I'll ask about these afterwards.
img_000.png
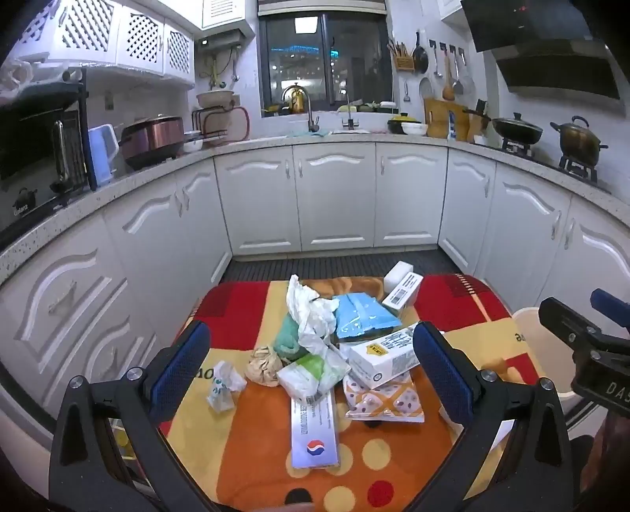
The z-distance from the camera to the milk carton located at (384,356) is 237 mm.
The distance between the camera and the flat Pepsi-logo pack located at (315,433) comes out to 199 mm.
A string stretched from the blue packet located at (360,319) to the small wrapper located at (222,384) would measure 191 mm.
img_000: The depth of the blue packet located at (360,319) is 308 mm.
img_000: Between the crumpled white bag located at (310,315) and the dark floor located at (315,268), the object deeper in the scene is the dark floor.
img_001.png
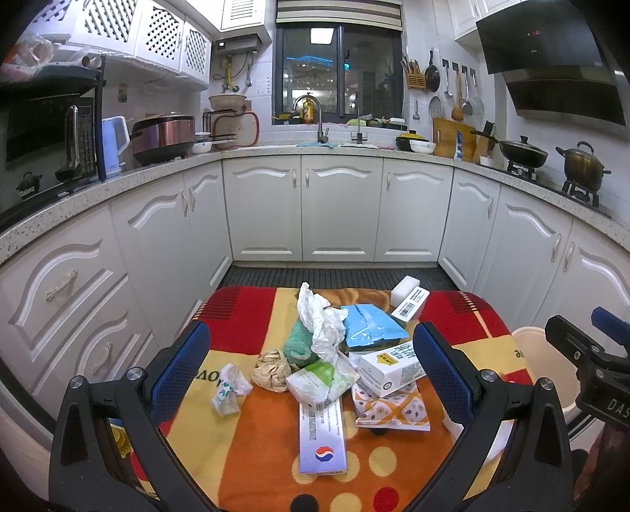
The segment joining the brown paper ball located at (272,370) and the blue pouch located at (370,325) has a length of 143 mm.
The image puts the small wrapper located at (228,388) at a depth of 226 mm.
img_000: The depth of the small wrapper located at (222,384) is 234 mm.
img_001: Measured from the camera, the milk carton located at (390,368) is 232 mm away.
